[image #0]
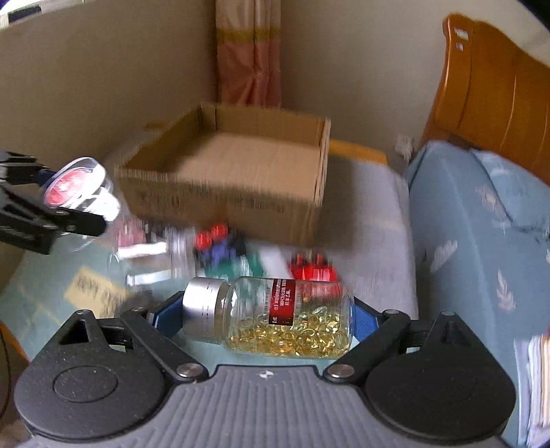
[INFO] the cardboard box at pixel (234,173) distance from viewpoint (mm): 390
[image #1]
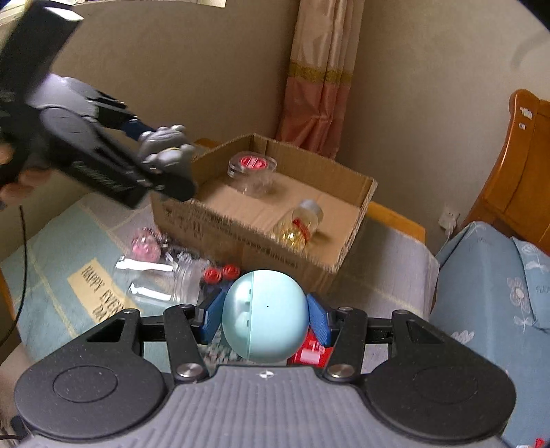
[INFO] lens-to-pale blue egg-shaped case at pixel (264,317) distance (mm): 112
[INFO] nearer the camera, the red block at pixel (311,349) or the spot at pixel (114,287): red block at pixel (311,349)
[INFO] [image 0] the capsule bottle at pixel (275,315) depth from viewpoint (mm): 113
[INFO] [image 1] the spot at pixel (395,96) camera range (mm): 866
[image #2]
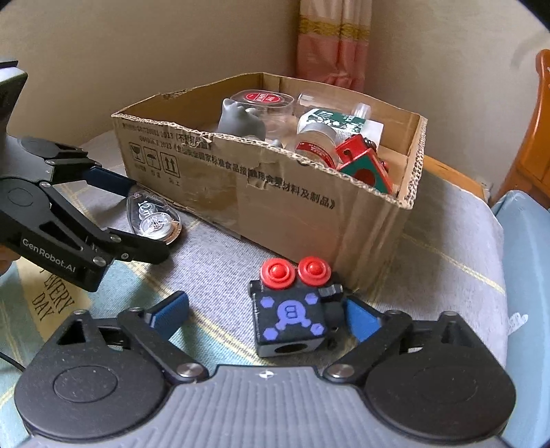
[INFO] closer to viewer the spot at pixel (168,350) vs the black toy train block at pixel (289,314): spot at pixel (168,350)
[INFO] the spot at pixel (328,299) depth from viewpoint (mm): 135
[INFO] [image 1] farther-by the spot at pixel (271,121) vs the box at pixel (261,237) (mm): 670
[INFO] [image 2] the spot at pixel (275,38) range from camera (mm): 614
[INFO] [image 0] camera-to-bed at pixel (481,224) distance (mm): 517
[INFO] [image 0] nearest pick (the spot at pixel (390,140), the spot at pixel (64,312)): spot at pixel (64,312)
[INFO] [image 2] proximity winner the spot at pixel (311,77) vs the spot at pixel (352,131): spot at pixel (352,131)
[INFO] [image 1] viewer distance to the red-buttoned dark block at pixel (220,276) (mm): 274
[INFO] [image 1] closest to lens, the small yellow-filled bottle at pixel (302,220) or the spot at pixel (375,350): spot at pixel (375,350)
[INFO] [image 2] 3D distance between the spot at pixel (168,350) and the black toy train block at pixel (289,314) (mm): 71
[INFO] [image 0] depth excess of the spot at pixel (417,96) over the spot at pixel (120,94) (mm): 423
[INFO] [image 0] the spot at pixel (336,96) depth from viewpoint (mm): 1026
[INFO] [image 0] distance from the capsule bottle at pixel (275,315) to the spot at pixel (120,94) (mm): 617
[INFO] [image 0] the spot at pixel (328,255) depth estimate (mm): 306
